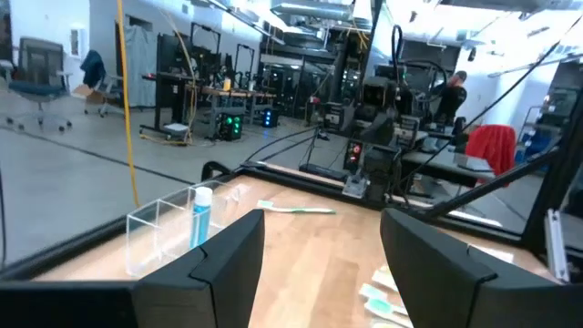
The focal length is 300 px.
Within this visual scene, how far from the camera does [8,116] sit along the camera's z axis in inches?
144.19

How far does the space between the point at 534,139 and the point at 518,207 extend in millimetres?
2159

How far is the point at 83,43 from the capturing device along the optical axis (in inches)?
178.49

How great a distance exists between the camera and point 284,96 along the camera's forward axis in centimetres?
555.2

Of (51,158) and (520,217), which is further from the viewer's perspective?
(520,217)

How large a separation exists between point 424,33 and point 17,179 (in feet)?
18.00

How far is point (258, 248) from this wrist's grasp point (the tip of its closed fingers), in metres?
0.03

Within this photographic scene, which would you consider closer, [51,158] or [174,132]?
[51,158]

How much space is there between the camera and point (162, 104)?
168.82 inches

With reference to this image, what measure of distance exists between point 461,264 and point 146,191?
2.82 m

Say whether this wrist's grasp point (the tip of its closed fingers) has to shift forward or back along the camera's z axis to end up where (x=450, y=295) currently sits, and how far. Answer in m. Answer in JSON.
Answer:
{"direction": "back", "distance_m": 0.044}

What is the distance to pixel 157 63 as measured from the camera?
13.534 ft

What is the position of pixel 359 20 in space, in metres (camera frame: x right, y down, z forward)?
(1.170, -2.618, 5.245)

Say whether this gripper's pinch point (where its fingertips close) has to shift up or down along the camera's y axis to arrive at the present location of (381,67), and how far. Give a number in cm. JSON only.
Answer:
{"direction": "up", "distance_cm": 21.9}

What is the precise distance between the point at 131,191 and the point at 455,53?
517.0 centimetres

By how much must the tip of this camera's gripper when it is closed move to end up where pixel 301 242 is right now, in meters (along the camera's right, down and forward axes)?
(0.002, 0.112, 0.402)

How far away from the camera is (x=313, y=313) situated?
1.148 ft

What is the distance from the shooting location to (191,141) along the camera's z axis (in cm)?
437.8

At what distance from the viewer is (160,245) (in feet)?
1.40

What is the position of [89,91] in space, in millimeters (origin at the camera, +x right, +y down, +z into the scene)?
(-3360, -1240, 4805)

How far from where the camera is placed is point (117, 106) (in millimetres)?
5022

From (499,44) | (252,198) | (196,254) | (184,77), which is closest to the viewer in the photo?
(196,254)

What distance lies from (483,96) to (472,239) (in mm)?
5072

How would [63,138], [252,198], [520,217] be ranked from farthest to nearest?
[63,138] > [520,217] > [252,198]

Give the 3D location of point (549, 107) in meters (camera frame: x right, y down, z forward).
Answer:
(4.225, -0.974, 4.818)

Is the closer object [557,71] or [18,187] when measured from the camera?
[18,187]

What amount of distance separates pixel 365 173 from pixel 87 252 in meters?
0.60
